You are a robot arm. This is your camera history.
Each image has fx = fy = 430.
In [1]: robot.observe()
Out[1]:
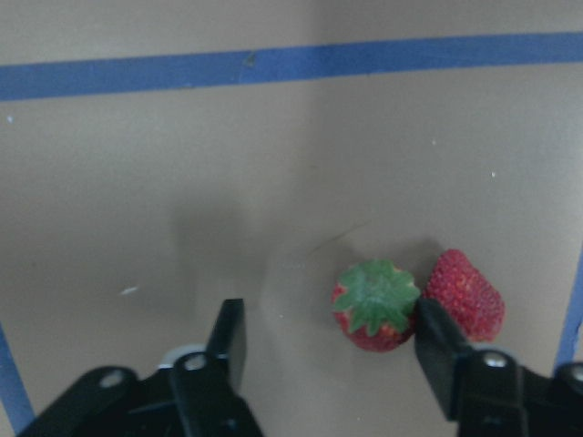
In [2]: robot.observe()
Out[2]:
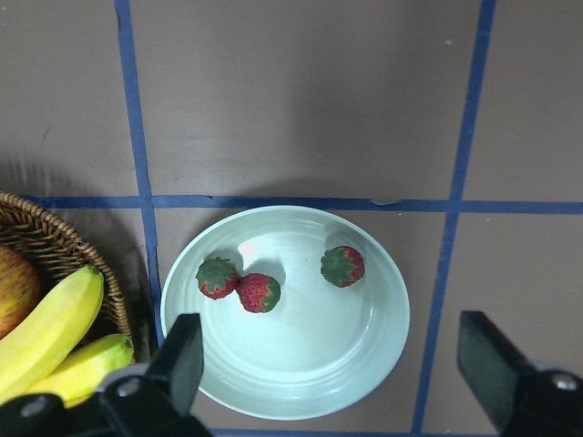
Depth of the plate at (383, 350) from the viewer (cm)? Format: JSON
{"result_cm": 35.5}
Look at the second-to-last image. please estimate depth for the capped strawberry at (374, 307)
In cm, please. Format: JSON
{"result_cm": 14.1}
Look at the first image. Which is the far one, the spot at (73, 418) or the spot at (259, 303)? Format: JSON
{"result": "spot at (259, 303)"}
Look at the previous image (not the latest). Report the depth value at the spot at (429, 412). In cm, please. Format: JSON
{"result_cm": 20.3}
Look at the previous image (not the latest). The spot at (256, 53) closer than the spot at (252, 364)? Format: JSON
{"result": true}
